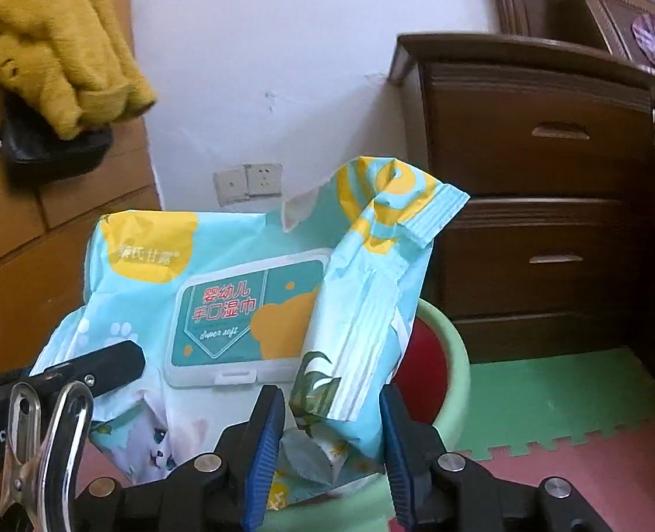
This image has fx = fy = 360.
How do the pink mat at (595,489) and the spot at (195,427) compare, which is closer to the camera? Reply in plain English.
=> Between the pink mat at (595,489) and the spot at (195,427), the lens is nearest to the spot at (195,427).
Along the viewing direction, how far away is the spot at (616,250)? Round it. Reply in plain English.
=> The range from the camera to the spot at (616,250) is 46 cm.
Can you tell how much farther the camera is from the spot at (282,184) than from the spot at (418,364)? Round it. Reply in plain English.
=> Seen from the camera, the spot at (282,184) lies further off than the spot at (418,364) by about 60 cm.
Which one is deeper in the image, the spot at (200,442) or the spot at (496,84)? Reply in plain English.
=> Seen from the camera, of the spot at (496,84) and the spot at (200,442) the further one is the spot at (496,84).
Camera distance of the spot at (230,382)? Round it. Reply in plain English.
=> From the viewpoint of this photo, the spot at (230,382) is 14 cm away.
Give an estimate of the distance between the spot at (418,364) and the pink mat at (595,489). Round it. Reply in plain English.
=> The Euclidean distance from the spot at (418,364) to the pink mat at (595,489) measures 33 cm.
